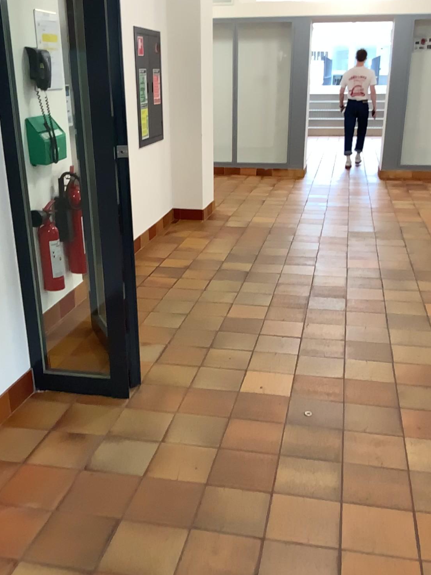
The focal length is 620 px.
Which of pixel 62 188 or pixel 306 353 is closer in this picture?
pixel 306 353

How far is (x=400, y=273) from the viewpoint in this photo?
4729 mm

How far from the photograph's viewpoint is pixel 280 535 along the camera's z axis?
2.07m

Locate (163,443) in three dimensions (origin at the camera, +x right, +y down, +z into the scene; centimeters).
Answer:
(-22, 66, 259)

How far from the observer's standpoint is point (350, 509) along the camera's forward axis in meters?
2.20

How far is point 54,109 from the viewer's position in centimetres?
362

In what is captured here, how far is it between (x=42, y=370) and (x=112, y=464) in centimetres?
87

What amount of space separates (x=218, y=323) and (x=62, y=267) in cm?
100

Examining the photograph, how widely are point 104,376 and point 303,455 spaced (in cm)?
111

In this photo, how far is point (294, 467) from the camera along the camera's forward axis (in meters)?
2.43

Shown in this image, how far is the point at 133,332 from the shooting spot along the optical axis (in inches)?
137

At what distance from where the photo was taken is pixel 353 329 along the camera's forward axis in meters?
3.75

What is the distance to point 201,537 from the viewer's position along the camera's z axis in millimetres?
2063

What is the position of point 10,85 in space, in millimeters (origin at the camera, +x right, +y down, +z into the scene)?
(-865, -848, 2666)

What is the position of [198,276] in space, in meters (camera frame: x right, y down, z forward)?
(-0.13, -0.08, 4.69)

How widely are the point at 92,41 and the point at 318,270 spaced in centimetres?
276

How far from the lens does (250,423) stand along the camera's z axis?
2751 millimetres

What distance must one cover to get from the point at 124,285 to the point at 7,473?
1.31 meters

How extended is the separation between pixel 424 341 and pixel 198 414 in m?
1.51
